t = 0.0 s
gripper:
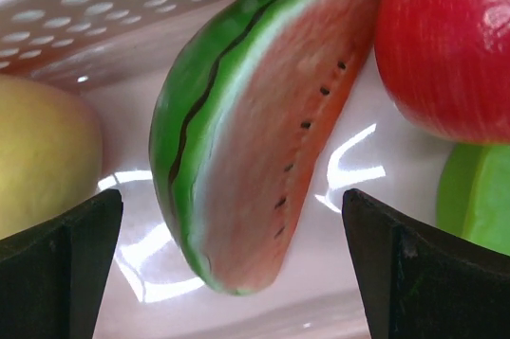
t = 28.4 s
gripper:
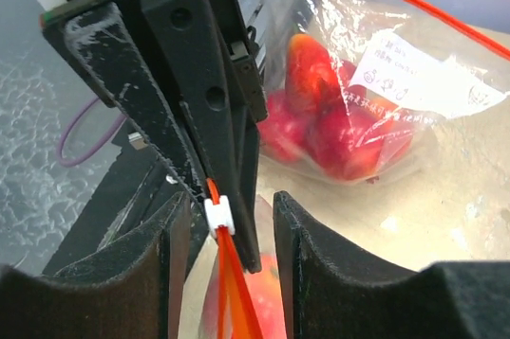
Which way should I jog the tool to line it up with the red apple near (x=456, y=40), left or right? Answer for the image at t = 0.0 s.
right
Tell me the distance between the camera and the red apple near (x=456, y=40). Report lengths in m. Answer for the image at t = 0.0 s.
0.100 m
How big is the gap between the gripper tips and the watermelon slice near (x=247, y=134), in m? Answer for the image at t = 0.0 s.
0.033 m
